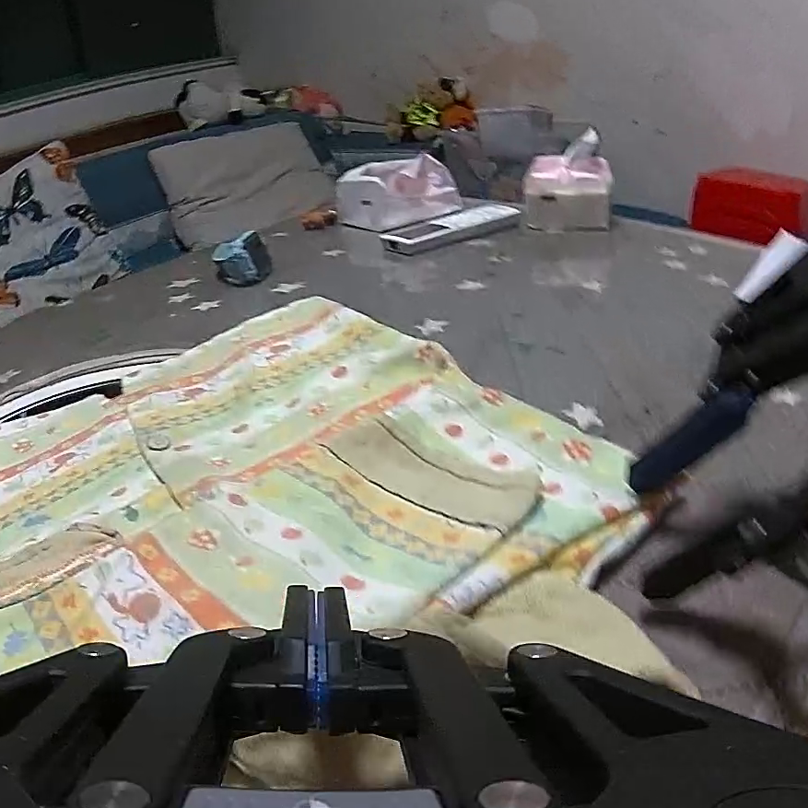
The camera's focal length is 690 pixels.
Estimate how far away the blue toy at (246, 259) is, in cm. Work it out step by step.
Real span ~ 5.2 cm
Opposite edges: (216, 271), (268, 251)
Span in pixels = sqrt((268 - 216)**2 + (271 - 251)**2) = 56 px
Depth = focal length * real span / span in pixels = 690 * 5.2 / 56 = 64.1 cm
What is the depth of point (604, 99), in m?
1.763
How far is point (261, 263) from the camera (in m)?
0.611
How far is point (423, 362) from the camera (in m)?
0.391
